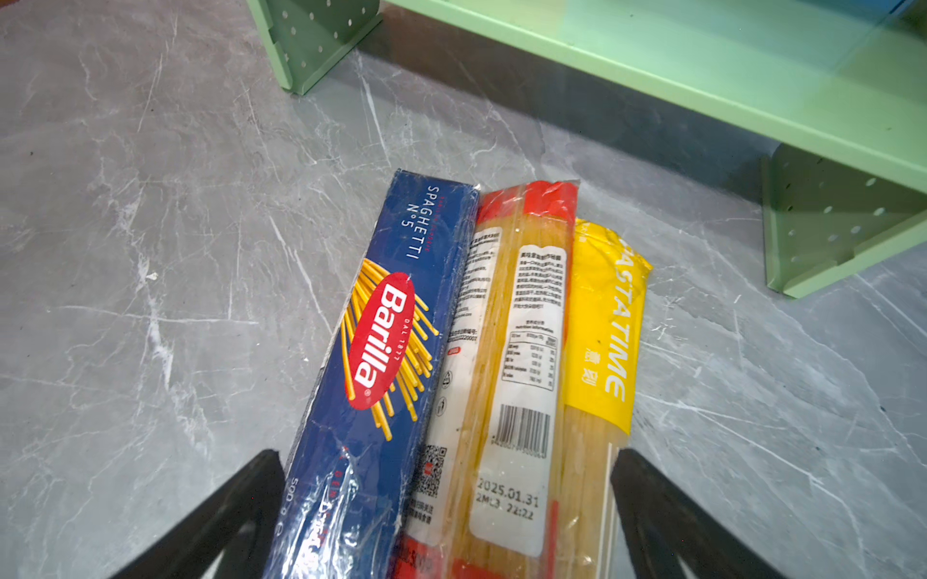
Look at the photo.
To aim the TCP right at the red-ended packet at (478, 513), is that up or down in the image? Answer in a sentence.
Judging by the wrist camera, the tool tip reaches alignment with the red-ended packet at (478, 513) by moving down.
How far away from the viewer does the red-ended packet at (478, 513) sit? Answer in a sentence.
From the viewpoint of this photo, the red-ended packet at (478, 513) is 6.1 inches away.
How should I move, left or right, to get my gripper in line with the yellow-ended packet at (610, 270)? Answer in a sentence.
Measured against the claw, the yellow-ended packet at (610, 270) lies right.
Please estimate how far the yellow-ended packet at (610, 270) lies ahead of the gripper tips along its pointing axis. Answer in a sentence.
The fingertips would come level with the yellow-ended packet at (610, 270) after a forward move of 6.3 inches.
Should you shift left or right to be lined up with the red-ended packet at (478, 513)? Answer in a sentence.
Relative to my fingers, the red-ended packet at (478, 513) is on my right.
